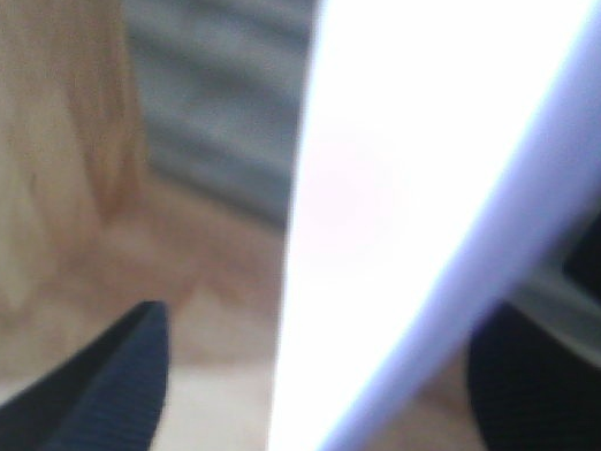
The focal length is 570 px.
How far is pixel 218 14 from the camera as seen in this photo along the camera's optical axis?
2.019ft

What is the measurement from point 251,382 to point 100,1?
0.37 m

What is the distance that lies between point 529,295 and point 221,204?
1.189 feet

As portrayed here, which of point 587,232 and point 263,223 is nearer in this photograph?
point 587,232

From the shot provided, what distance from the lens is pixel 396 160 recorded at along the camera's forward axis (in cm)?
8.6

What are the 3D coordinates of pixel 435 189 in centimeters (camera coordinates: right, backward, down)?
(2.0, -8.4, -0.5)

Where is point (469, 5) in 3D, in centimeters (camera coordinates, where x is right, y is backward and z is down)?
(2.0, -6.6, -2.6)

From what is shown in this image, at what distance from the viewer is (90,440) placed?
0.09 meters

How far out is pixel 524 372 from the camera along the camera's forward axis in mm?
96

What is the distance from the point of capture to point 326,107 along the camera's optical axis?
0.356 feet

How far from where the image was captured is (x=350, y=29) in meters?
0.09

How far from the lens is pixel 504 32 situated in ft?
0.21

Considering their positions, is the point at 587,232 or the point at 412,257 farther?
the point at 587,232

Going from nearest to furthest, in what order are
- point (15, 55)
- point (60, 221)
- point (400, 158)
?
1. point (400, 158)
2. point (15, 55)
3. point (60, 221)

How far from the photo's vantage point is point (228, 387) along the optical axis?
54.0 centimetres

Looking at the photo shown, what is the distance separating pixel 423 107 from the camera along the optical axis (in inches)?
3.07

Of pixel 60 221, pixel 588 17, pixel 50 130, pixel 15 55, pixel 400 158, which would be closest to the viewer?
pixel 588 17

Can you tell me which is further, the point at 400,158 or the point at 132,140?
the point at 132,140

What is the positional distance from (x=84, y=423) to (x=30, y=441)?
0.042 ft

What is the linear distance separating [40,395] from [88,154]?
0.52m

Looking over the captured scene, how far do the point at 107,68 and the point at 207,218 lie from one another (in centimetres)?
20.0

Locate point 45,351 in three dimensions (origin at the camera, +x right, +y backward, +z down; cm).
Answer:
(-23.8, -55.0, 11.7)

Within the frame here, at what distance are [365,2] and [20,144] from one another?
46.3cm
